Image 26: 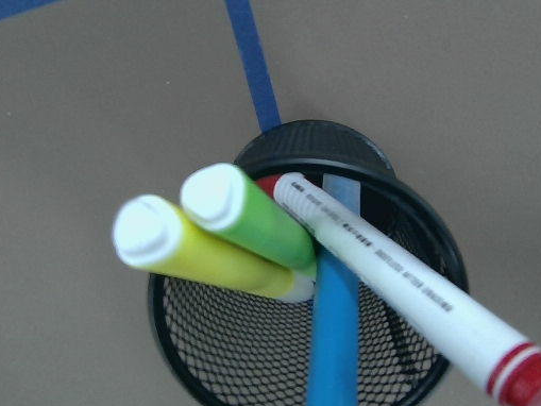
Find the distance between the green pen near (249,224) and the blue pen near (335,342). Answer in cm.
4.6
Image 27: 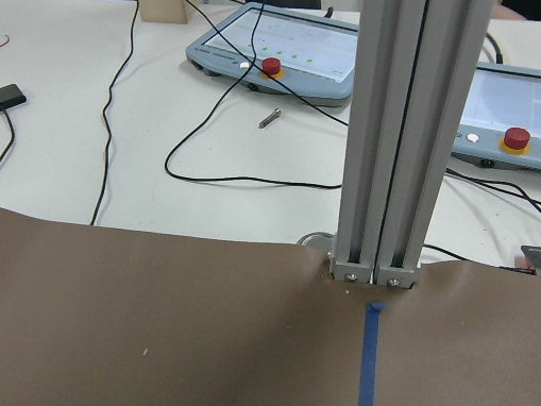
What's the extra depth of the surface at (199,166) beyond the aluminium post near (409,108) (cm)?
39.2
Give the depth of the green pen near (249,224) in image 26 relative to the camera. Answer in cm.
11.0
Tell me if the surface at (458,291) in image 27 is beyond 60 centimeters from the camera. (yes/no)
No.
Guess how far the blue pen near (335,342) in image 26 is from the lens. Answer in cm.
13.3
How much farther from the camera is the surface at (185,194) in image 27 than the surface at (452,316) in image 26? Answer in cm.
53.1
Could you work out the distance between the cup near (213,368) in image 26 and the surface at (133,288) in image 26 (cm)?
10.5
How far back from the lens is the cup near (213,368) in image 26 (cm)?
16.1
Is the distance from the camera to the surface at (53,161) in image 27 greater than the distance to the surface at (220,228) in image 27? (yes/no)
Yes.
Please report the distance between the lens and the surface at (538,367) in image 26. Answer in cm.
8.6
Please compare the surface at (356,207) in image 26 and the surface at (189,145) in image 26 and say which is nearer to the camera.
surface at (356,207) in image 26
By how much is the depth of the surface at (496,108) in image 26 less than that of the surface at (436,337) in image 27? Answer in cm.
15.2
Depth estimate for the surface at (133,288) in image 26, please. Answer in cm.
25.2
